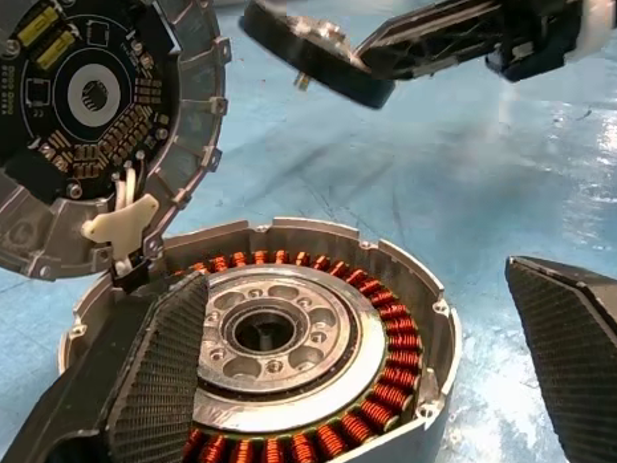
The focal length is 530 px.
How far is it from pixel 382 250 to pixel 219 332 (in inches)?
1.99

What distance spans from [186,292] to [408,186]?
165mm

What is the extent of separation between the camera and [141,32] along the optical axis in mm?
125

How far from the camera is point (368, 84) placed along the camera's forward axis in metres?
0.219

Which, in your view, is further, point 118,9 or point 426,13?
point 426,13

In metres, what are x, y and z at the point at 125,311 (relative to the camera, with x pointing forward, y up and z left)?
(0.081, -0.012, 0.028)

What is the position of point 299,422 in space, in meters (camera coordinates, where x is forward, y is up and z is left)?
(0.105, -0.038, 0.002)

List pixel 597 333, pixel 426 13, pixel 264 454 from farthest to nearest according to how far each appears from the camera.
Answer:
pixel 426 13
pixel 264 454
pixel 597 333

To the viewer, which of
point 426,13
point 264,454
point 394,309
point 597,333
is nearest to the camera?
point 597,333

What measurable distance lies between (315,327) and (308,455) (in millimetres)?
34

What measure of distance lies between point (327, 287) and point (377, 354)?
2.5cm

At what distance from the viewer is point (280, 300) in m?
0.133

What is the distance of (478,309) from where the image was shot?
6.80 inches

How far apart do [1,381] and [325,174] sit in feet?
0.519

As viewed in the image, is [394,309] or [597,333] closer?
[597,333]

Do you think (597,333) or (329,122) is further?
(329,122)

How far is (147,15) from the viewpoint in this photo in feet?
0.407

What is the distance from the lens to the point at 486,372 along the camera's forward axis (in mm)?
151

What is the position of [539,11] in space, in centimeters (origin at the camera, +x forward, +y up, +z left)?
(20.1, 8.7, -9.1)

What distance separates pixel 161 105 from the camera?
5.44 inches

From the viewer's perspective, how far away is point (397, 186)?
242mm

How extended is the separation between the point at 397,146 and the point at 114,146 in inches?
7.11

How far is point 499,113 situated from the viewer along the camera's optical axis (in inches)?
13.05
